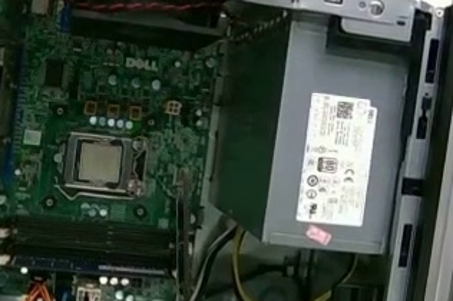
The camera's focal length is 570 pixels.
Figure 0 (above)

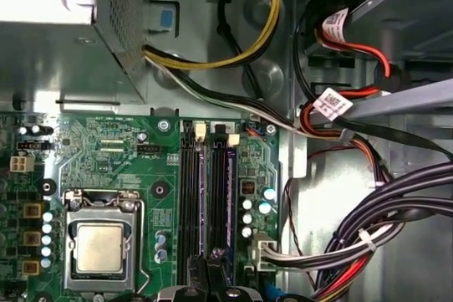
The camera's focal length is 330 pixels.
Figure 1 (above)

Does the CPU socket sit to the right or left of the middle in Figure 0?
left

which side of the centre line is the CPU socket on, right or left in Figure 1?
left

